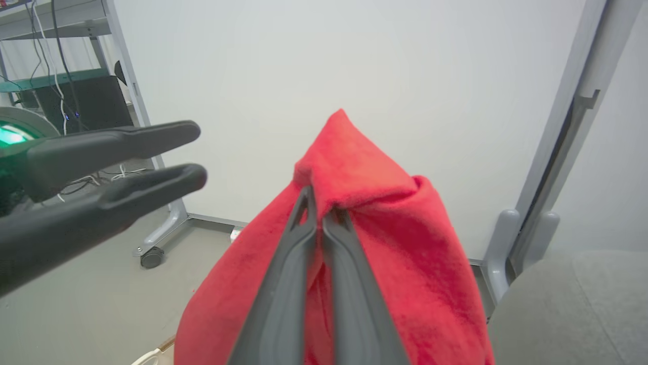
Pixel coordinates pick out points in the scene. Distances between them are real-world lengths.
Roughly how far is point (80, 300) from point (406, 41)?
1.008m

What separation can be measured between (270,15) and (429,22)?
0.301 m

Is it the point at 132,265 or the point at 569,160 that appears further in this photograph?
the point at 132,265

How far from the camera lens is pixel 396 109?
507mm

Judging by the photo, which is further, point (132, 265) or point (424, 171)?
point (132, 265)

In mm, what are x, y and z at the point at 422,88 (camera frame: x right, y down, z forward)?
(196, -178, 476)

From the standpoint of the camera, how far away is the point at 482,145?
494 mm

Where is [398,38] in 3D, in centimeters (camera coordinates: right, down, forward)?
(14.1, -26.0, 44.8)

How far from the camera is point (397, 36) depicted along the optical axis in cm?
44.7

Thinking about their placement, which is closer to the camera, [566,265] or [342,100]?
[566,265]

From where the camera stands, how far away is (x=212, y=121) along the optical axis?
644 millimetres

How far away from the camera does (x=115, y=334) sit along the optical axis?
1.823 ft

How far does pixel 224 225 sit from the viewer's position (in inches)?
35.86

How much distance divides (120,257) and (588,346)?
1.065 metres

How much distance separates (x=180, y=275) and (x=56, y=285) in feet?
1.190

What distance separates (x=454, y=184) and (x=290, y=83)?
42.5 centimetres

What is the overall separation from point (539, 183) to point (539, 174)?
33 mm

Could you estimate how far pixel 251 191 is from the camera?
2.365 ft

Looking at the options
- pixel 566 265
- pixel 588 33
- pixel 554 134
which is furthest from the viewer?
pixel 554 134

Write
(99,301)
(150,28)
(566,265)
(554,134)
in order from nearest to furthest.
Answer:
(566,265)
(554,134)
(150,28)
(99,301)

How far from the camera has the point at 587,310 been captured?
9.41 inches

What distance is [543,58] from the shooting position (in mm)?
401

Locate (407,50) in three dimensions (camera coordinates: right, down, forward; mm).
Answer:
(159, -240, 454)
